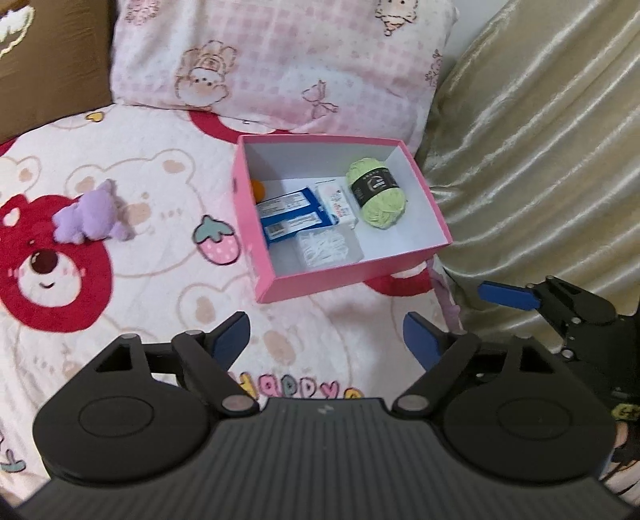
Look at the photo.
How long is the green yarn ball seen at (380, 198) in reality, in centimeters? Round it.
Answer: about 12 centimeters
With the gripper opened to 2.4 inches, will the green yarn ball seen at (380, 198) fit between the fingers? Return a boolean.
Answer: false
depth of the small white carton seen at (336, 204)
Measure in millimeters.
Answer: about 486 millimeters
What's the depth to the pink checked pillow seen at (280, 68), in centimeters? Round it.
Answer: about 45 centimeters
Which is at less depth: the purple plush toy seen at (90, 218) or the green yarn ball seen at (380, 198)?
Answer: the purple plush toy
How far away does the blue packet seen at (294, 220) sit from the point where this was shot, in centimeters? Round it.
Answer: about 44 centimeters
